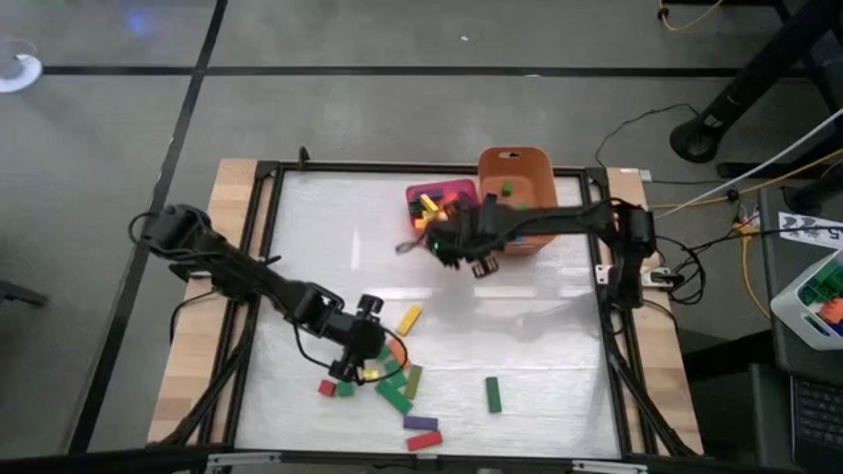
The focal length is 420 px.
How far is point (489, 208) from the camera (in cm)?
74.7
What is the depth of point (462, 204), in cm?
90.6
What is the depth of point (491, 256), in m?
0.914
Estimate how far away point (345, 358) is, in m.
0.851
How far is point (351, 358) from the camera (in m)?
0.851
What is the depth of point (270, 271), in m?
0.710
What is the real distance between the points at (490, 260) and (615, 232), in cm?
29.2
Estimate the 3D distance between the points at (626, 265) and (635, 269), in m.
0.028
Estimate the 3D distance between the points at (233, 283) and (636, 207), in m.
0.804
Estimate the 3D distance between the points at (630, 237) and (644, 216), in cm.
4.5
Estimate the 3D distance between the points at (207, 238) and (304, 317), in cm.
20.4
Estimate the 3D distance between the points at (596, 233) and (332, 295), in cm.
46.8
